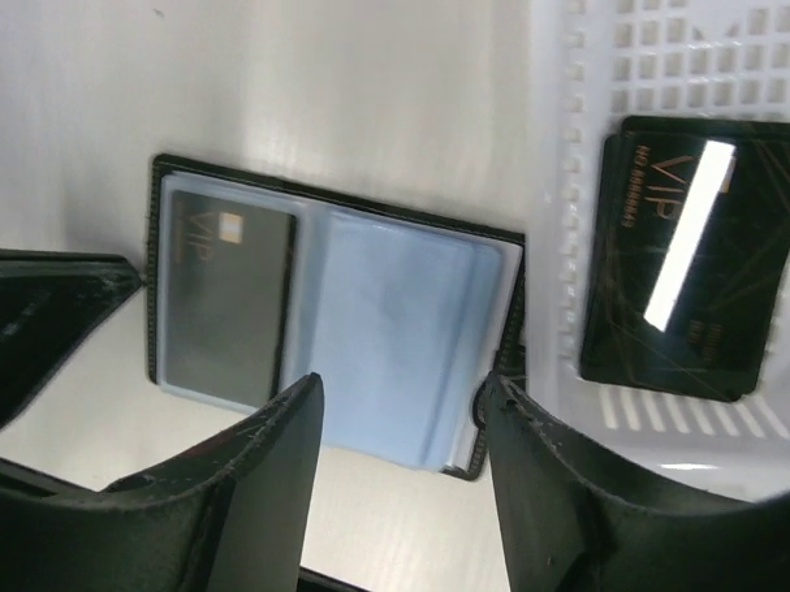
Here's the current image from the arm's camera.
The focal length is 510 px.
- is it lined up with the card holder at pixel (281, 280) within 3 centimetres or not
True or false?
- false
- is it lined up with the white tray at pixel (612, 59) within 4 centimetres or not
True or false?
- false
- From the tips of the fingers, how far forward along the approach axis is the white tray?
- roughly 8.4 centimetres
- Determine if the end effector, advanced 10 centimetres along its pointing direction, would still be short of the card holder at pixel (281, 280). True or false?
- false
